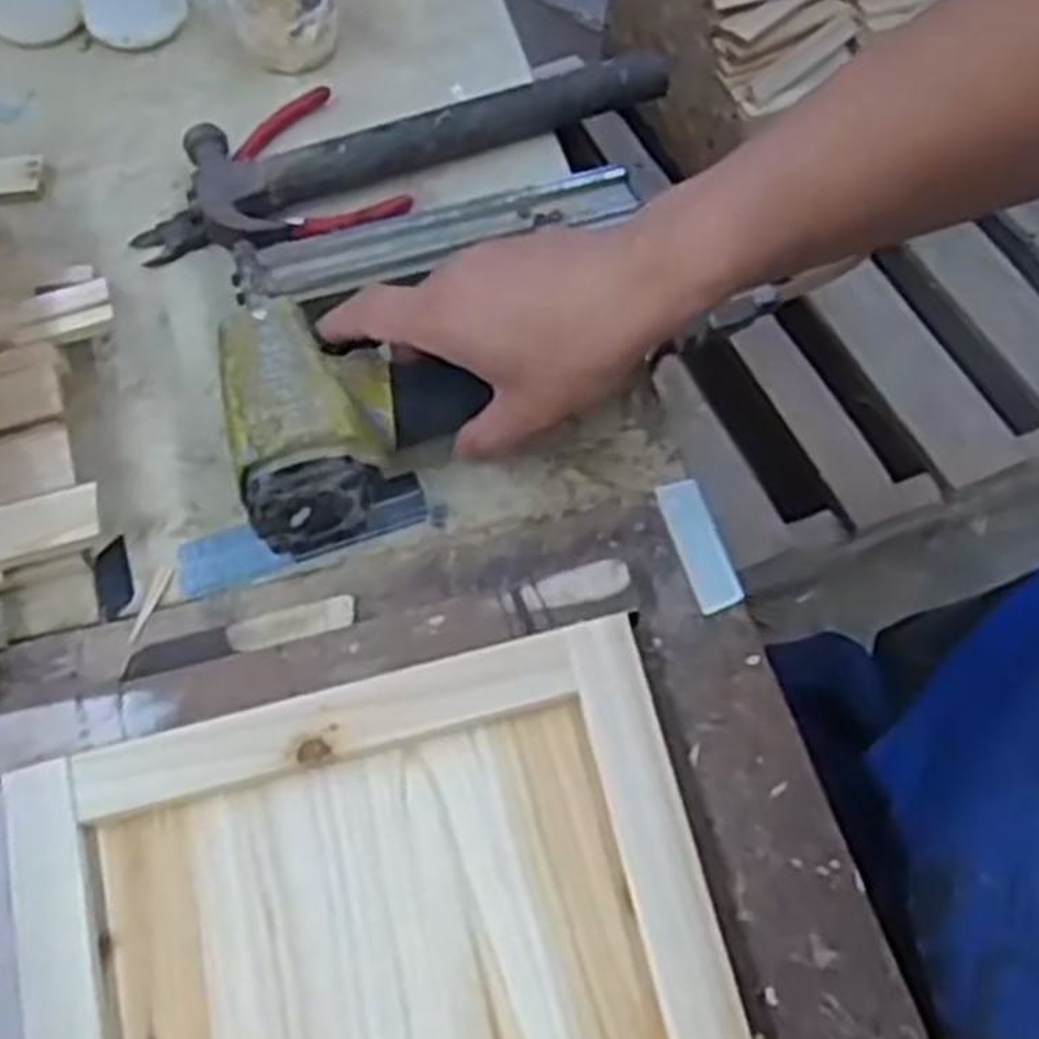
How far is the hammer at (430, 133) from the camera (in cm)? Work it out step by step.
Edges: (191, 202), (667, 85)
Physical size parallel to the image plane ≈ 27.7 cm
Size in pixels = sqrt((667 - 191)^2 + (202 - 85)^2) = 490 px
Focal length ≈ 1110 px
Depth = focal length * physical size / size in pixels = 1110 * 27.7 / 490 = 62.7 cm
